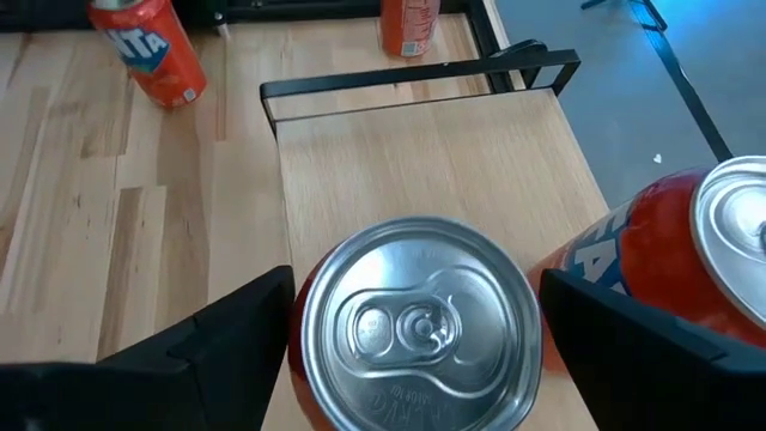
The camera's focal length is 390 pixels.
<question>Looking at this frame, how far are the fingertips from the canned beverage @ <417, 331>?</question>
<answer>I estimate 0.027 metres.</answer>
